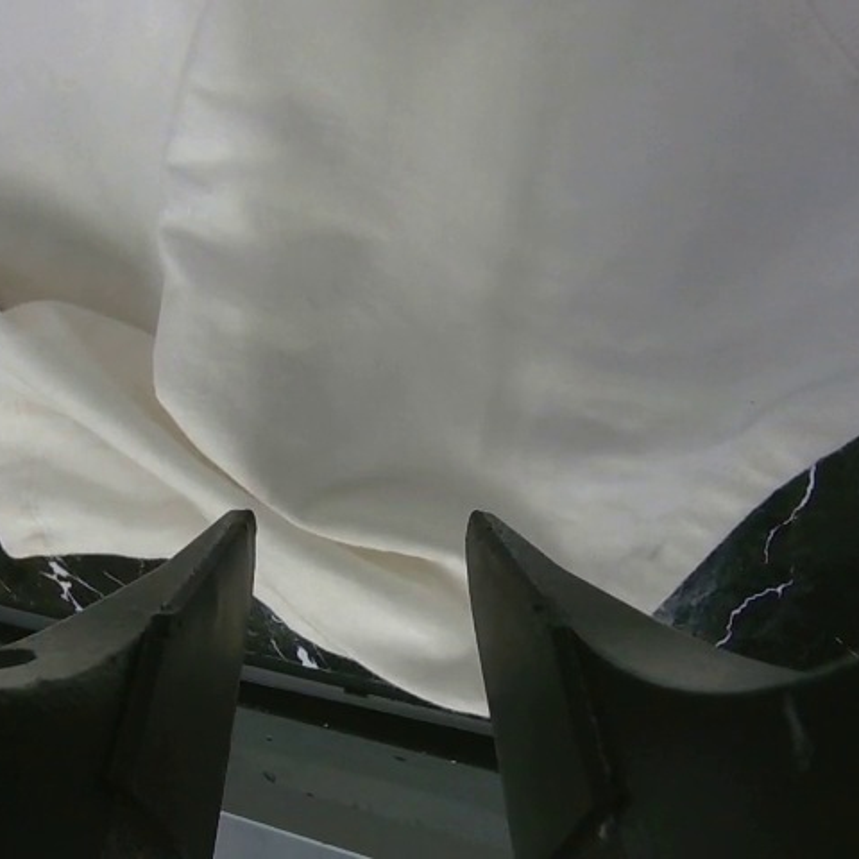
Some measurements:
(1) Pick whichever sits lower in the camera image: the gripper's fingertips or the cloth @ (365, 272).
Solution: The gripper's fingertips are lower in the camera image.
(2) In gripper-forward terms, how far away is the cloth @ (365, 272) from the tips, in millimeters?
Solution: 53 millimeters ahead.
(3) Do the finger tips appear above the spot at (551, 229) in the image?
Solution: No.
